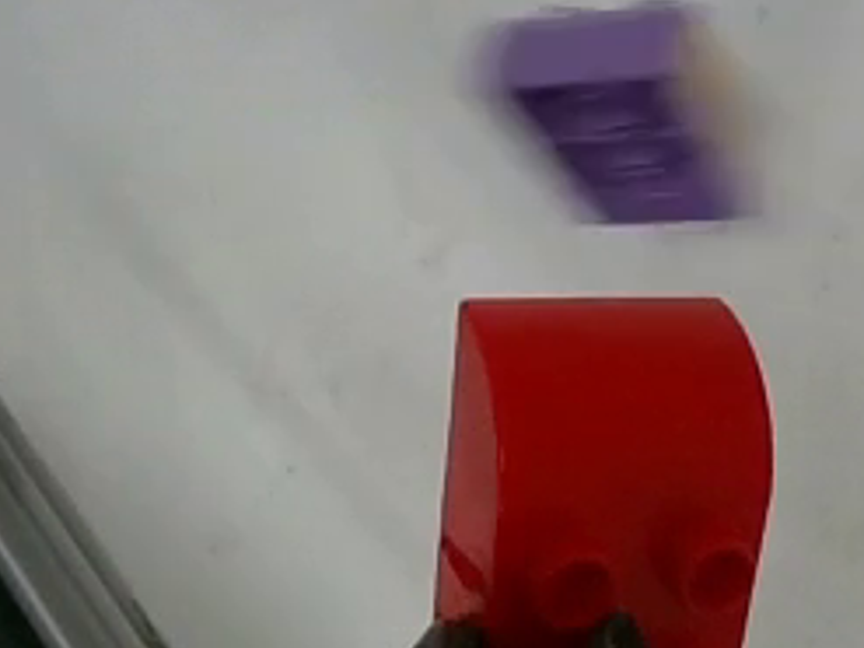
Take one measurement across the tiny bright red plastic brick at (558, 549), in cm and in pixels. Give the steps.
Actual size ≈ 3.4 cm
Endpoints: (442, 549), (757, 549)
Size in the image = 757 - 442 = 315 px
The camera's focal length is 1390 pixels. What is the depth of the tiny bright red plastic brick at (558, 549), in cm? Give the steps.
Depth = focal length · actual size / size in the image = 1390 · 3.4 / 315 = 15.0 cm
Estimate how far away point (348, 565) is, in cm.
37.7
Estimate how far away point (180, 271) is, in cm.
41.8
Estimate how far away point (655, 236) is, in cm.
31.1
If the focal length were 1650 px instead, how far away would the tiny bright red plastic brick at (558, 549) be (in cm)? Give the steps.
Depth = focal length · actual size / size in the image = 1650 · 3.4 / 315 = 17.8 cm
